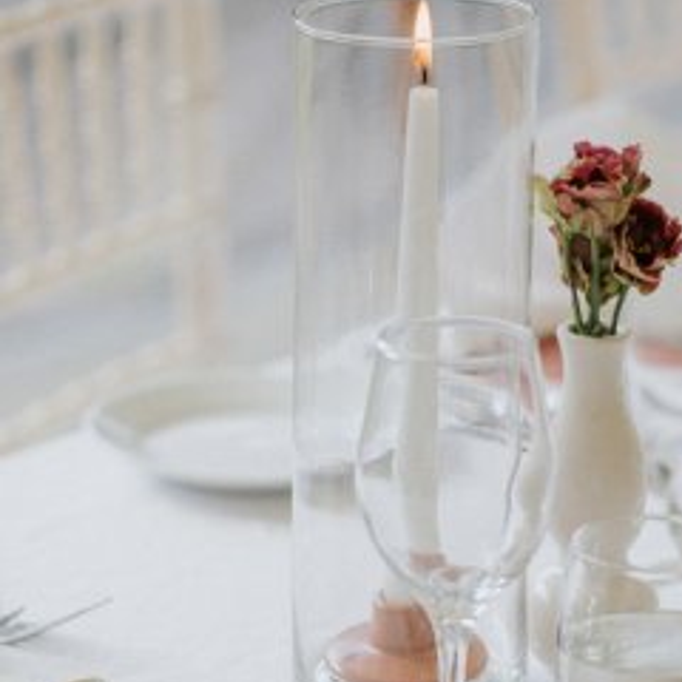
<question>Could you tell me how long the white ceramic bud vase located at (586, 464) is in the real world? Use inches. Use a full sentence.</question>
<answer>The length of the white ceramic bud vase located at (586, 464) is about 5.3 inches.</answer>
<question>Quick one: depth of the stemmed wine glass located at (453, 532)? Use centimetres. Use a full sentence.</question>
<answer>The stemmed wine glass located at (453, 532) has a depth from the camera of 151.5 centimetres.</answer>
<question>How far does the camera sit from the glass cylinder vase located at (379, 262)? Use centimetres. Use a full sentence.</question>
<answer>The glass cylinder vase located at (379, 262) has a depth from the camera of 161.1 centimetres.</answer>
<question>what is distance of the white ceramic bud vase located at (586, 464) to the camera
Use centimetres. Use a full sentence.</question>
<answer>The distance between the lens and the white ceramic bud vase located at (586, 464) is 169.2 centimetres.</answer>
